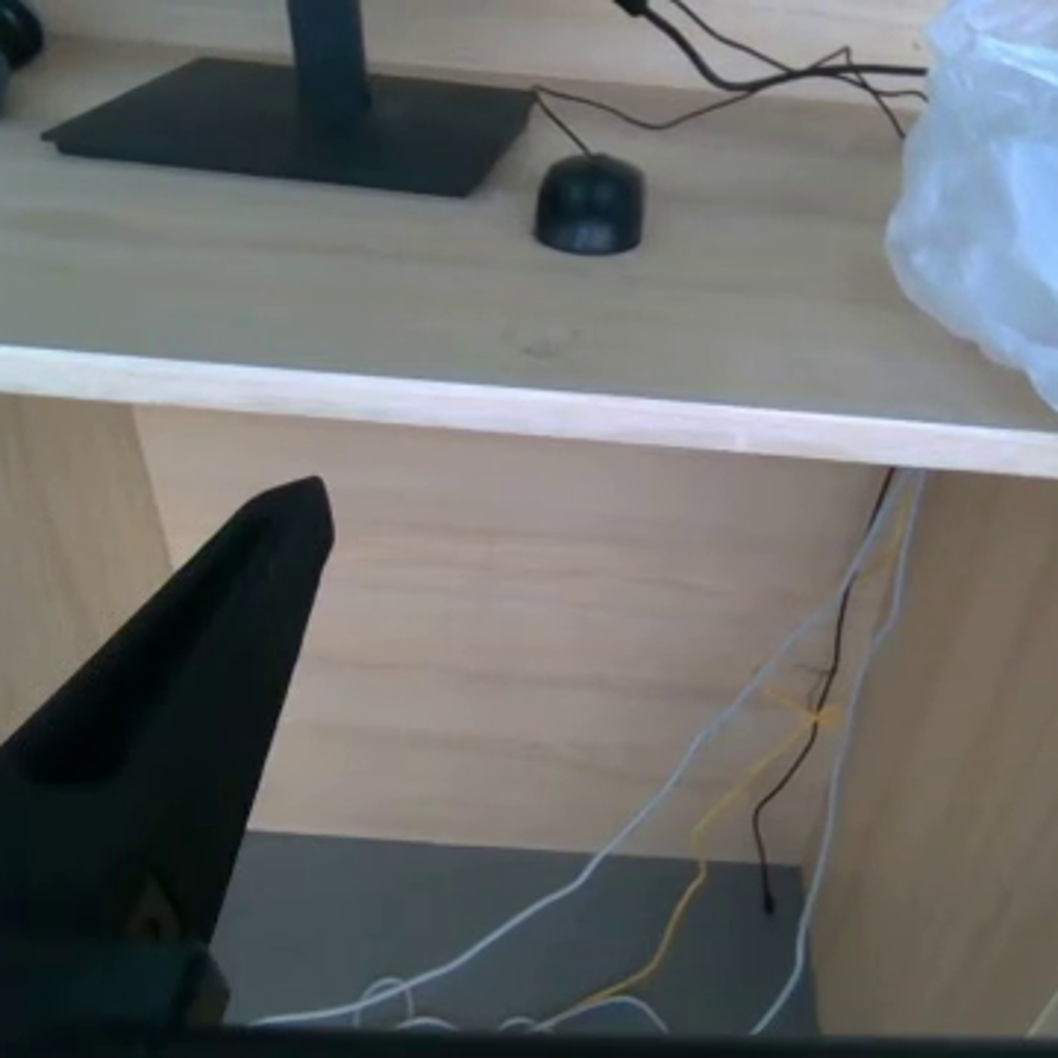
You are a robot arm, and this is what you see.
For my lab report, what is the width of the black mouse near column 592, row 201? 4.9 cm
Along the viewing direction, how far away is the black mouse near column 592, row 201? 44.3 cm
